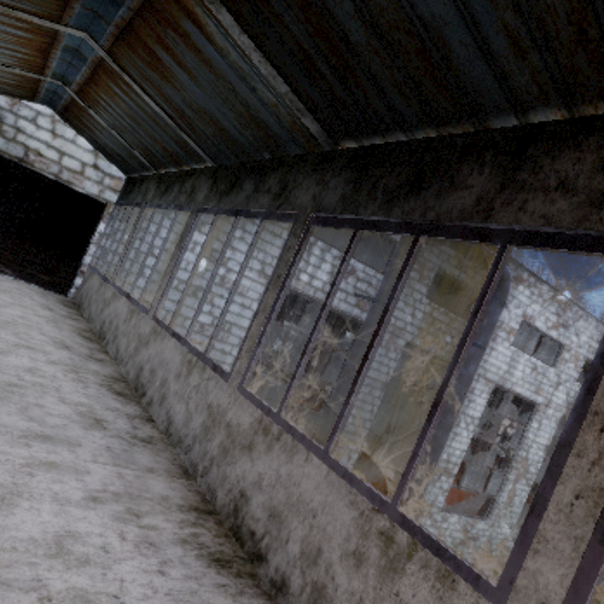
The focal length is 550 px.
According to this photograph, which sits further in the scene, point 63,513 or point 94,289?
point 94,289

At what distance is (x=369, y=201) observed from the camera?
3.87 meters

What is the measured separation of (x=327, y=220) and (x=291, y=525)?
7.33ft

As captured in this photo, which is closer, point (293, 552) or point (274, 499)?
point (293, 552)

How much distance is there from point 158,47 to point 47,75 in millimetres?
4611

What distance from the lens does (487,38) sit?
2609 millimetres

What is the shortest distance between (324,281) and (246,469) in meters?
11.8

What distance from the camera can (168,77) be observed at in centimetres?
612

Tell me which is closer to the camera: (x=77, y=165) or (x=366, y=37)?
(x=366, y=37)

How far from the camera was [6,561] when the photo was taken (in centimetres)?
265

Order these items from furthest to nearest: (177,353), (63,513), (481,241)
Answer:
(177,353) > (63,513) > (481,241)

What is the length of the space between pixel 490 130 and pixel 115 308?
751 cm

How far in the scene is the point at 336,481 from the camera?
3.00 metres

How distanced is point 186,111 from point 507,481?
18787 millimetres

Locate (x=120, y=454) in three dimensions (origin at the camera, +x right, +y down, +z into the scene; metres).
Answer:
(-1.38, 1.22, 4.56)

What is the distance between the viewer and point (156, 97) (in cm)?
698

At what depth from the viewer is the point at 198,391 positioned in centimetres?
520

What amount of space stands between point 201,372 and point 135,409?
1.20m

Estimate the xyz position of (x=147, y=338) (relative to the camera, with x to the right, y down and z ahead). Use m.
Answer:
(-1.81, 0.50, 7.22)

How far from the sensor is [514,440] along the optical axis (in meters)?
21.3

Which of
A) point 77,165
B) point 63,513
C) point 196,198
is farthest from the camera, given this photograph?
point 77,165

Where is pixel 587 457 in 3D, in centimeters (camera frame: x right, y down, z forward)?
(103, 56, 180)

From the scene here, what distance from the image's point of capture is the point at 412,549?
7.67 ft
